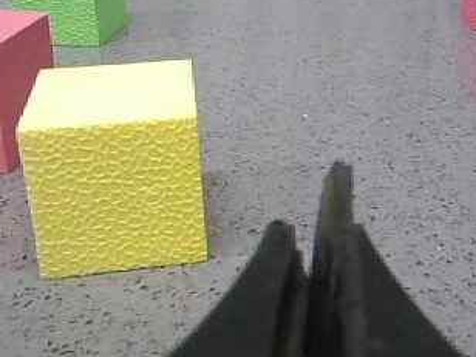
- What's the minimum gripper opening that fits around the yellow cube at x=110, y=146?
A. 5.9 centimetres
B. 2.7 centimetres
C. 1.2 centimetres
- A
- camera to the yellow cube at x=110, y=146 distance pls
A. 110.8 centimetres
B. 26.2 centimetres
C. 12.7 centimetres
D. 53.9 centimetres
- B
